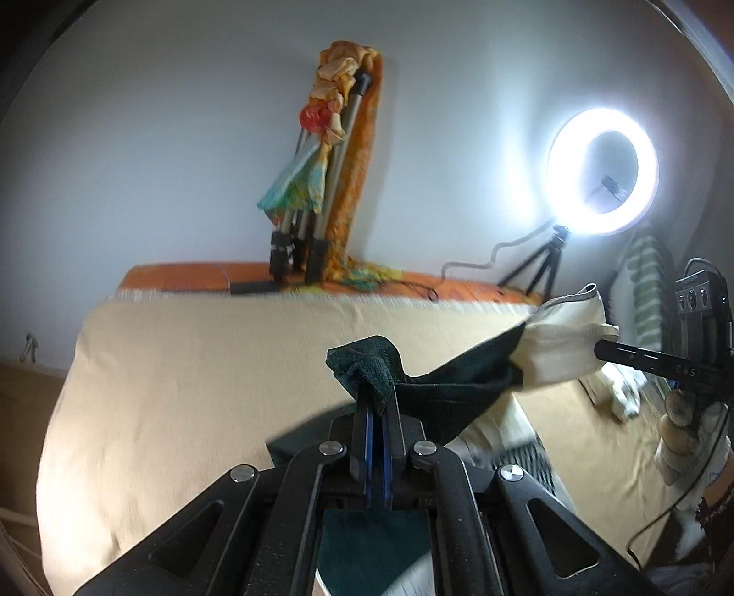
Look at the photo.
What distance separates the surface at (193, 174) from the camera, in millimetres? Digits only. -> 293
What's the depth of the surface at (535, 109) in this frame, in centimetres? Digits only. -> 31.5
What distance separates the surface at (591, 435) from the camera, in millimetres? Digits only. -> 282
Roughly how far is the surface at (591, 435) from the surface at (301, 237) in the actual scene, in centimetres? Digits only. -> 50.3
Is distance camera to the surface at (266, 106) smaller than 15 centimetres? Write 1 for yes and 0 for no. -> 0
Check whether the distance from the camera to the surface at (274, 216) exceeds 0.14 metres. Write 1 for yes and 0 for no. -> 1
